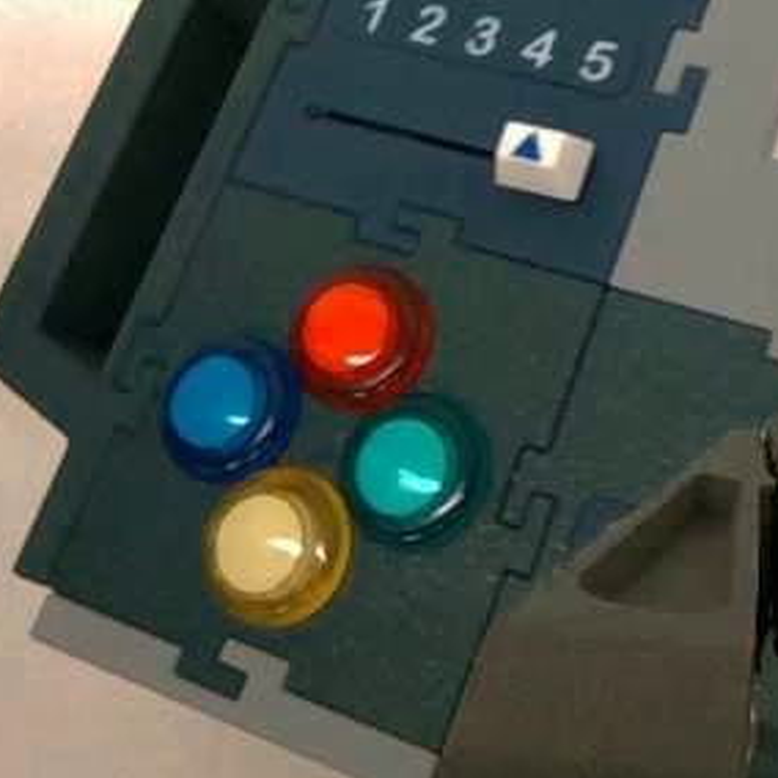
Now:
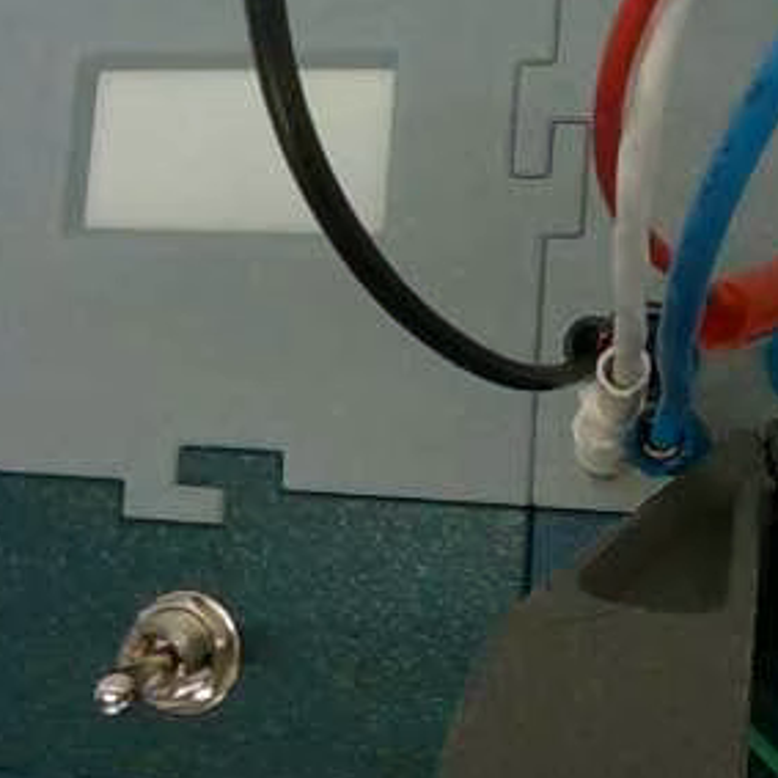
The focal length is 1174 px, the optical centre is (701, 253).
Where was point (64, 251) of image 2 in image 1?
[758, 170]
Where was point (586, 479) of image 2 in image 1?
out of view
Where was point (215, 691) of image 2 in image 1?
out of view
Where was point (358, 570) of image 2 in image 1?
out of view
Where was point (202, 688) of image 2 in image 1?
out of view
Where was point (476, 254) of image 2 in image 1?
out of view
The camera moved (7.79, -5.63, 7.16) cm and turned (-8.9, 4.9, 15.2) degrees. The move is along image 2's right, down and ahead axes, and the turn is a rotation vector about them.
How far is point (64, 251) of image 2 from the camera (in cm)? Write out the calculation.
In image 1: (758, 170)
Lens distortion: small
Without the rotation = (758, 170) rotated by (8.9, -4.9, -15.2) degrees = (610, -14)
Disparity in x = 610 - 64 = 546 px
Pixels from centre = 610 - 701 = -91 px
Depth = (focal length * move right - pixels from centre * move ahead) / disparity = (1174 * 7.79 - (-91) * 7.16) / 546 = (9145.46 - (-651.56)) / 546 = 9797.02 / 546 = 17.9 cm
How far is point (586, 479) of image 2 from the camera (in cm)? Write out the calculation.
In image 1: out of view, so can't triangulate
Estimated depth ~ 15.9 cm
